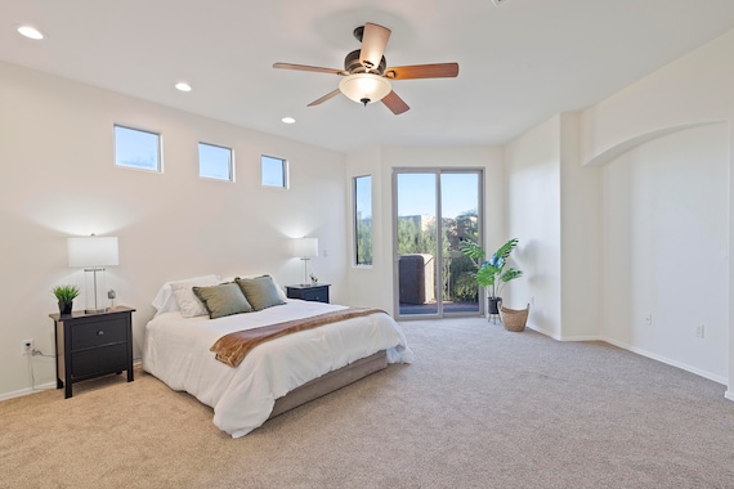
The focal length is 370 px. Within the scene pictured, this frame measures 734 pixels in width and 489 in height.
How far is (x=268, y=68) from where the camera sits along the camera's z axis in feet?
11.0

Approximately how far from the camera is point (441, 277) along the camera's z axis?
6.27m

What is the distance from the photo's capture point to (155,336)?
3.62 metres

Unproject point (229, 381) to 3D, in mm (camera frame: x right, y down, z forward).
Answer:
(-986, 989, 2668)

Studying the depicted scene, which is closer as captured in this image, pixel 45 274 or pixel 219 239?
pixel 45 274

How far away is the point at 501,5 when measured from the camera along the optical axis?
2.49 m

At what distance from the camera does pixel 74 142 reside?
3603mm

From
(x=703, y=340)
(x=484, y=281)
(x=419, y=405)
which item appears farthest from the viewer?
(x=484, y=281)

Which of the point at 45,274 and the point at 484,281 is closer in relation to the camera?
the point at 45,274

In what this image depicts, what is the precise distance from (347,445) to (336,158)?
16.2 feet

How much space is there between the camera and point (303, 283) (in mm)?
5739

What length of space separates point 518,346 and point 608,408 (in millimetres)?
1703

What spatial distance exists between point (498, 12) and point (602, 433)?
2915mm

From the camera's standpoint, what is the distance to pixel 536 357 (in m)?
4.08

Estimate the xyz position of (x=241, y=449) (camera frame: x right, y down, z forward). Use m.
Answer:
(-0.79, 1.30, 2.33)

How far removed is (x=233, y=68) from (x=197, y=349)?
245 centimetres

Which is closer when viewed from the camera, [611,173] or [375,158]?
[611,173]

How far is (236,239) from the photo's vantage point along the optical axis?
4.93m

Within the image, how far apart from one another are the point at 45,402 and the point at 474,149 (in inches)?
243

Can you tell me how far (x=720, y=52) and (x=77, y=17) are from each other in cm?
480

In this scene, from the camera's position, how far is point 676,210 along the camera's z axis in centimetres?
369

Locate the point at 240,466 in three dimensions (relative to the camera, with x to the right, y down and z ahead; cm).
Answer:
(-74, 130, 215)

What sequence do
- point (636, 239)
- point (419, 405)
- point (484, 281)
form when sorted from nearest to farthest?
point (419, 405) < point (636, 239) < point (484, 281)
